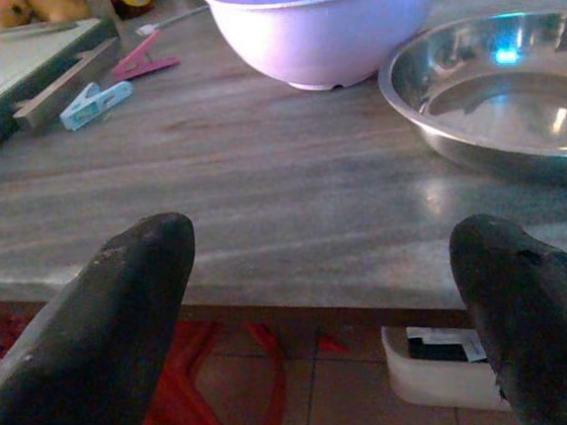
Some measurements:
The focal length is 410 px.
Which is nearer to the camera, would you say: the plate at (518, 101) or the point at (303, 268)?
The point at (303, 268).

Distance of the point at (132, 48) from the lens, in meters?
0.404 m.

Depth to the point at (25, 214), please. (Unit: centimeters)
22.6 cm.

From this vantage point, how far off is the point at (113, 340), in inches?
2.4 in.

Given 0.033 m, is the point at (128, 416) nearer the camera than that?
No.

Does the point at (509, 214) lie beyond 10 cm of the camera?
Yes.

